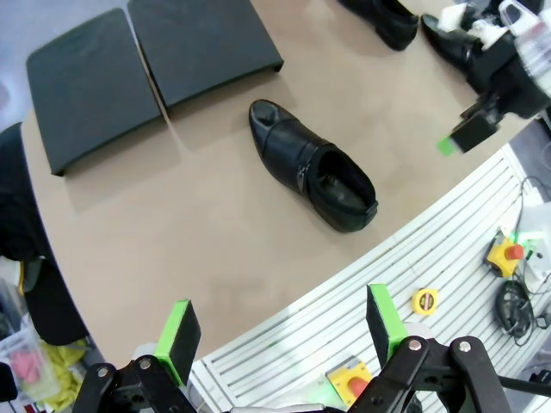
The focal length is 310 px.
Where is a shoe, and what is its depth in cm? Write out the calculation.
Position in the image: (314, 168)
Opposite edges: (289, 188), (329, 142)
Size in pixels = √((329 - 289)² + (188 - 142)²) = 61 px
Physical size ≈ 9.6 cm
Distance from the camera = focal length · physical size / size in pixels = 310 · 9.6 / 61 = 48.8 cm
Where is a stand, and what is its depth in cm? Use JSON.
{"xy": [198, 50], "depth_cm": 46.7}
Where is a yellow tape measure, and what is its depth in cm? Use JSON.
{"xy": [424, 302], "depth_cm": 62.5}
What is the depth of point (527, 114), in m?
0.251
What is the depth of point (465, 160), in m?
0.573
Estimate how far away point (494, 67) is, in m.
0.250
